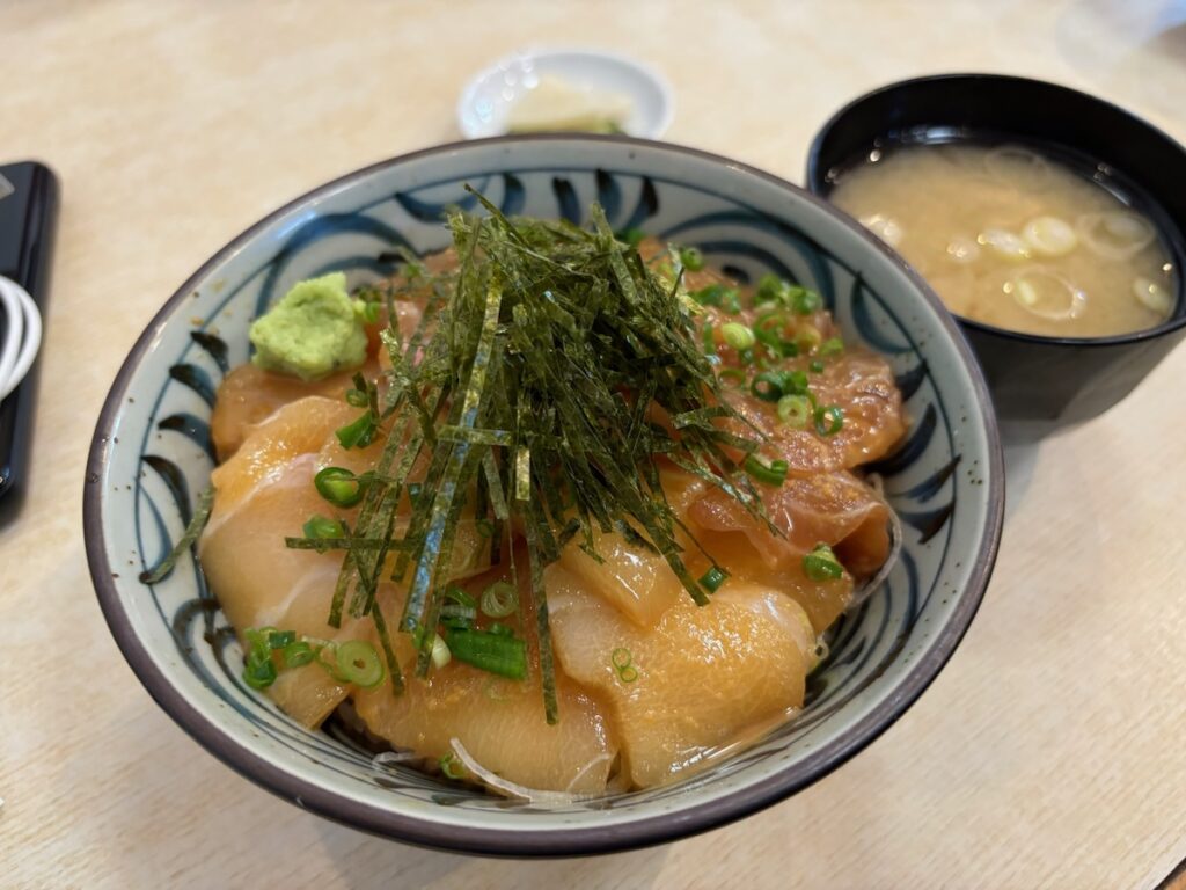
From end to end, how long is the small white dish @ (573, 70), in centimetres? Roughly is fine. 8 cm
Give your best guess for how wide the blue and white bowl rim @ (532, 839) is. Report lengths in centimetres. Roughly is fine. 15 cm
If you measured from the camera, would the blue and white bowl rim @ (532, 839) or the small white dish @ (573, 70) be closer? The blue and white bowl rim
